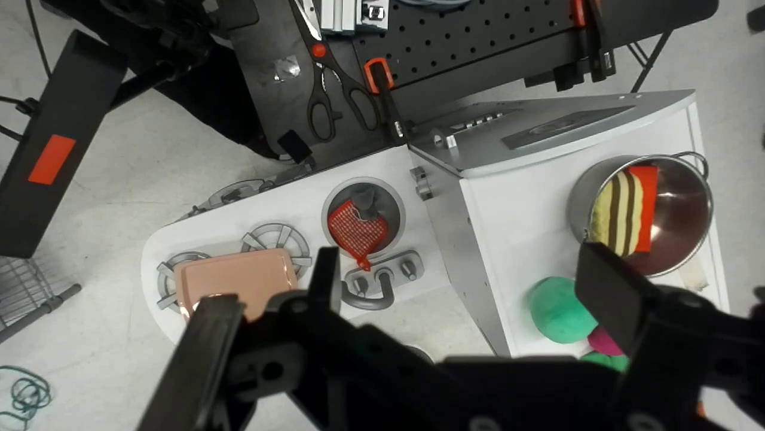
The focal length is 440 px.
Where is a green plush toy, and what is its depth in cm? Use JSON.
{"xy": [564, 321], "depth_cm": 44.0}
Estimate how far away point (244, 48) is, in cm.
54.7
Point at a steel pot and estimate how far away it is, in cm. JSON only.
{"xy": [684, 193], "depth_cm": 44.6}
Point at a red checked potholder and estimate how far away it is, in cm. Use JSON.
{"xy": [357, 234], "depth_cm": 87.2}
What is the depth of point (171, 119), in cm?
123.6
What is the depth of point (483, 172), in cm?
44.7
